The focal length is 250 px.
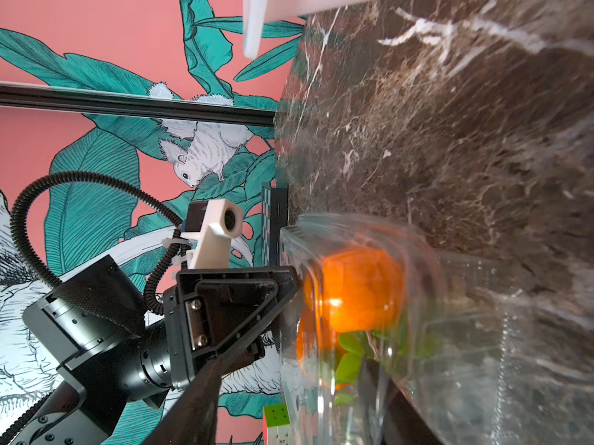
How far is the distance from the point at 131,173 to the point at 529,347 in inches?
28.65

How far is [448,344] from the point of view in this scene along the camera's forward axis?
138 mm

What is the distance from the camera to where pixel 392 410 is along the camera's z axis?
6.8 cm

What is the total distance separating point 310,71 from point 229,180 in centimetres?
37.3

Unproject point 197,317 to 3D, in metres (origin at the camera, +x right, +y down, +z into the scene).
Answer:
(-0.063, 0.056, 0.154)

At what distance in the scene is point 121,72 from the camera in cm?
52.0

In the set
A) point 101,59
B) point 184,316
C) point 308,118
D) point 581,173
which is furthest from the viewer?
point 101,59

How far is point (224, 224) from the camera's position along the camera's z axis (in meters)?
0.226

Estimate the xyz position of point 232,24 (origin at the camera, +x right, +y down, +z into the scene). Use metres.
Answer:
(-0.109, -0.311, 0.424)

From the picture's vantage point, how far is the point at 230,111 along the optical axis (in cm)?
66.0

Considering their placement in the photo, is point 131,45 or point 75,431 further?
point 131,45

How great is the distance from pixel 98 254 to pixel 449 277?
0.696 metres

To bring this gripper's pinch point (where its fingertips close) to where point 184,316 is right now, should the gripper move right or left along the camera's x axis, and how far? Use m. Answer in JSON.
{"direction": "left", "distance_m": 0.067}

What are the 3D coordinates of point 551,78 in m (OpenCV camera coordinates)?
(0.093, -0.049, 0.097)

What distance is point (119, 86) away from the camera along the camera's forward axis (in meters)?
0.560

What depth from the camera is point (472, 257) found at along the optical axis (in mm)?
125

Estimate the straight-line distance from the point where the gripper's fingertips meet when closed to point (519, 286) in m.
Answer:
0.099

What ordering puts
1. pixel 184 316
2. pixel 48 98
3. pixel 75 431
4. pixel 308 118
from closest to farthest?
pixel 184 316 < pixel 75 431 < pixel 308 118 < pixel 48 98

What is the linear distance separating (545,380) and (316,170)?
28.2 centimetres

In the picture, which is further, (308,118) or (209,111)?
(209,111)

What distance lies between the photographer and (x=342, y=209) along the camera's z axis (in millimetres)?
265

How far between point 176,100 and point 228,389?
0.689 metres

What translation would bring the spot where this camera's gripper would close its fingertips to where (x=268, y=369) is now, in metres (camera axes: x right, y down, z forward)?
(-0.073, 0.306, 0.548)

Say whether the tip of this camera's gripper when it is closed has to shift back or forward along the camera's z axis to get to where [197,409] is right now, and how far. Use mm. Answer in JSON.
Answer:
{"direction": "back", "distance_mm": 25}

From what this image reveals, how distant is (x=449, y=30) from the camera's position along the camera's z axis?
5.48 inches

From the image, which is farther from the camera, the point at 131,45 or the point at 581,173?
the point at 131,45

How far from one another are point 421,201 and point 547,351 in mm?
86
